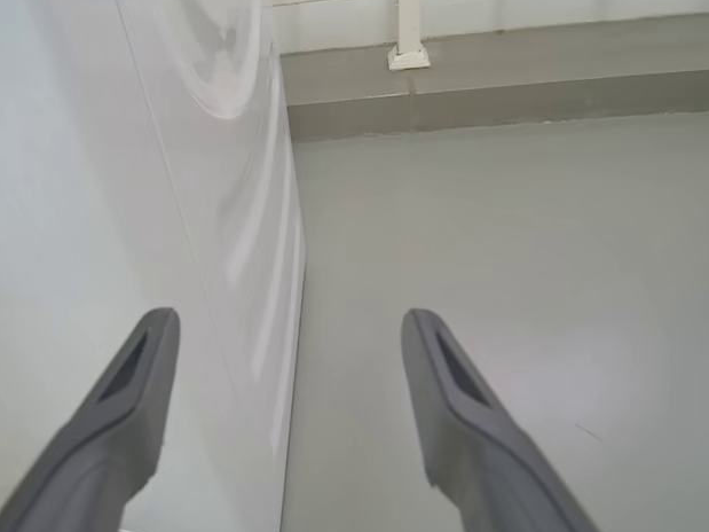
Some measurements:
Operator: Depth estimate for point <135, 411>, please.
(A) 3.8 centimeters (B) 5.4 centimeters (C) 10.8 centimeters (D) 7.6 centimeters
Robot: D
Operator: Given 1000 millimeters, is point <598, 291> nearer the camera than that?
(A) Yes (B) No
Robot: A
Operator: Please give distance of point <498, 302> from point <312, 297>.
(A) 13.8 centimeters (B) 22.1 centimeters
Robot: B
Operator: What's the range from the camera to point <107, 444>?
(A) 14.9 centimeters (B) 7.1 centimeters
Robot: B
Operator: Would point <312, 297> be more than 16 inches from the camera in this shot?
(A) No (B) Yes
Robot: B
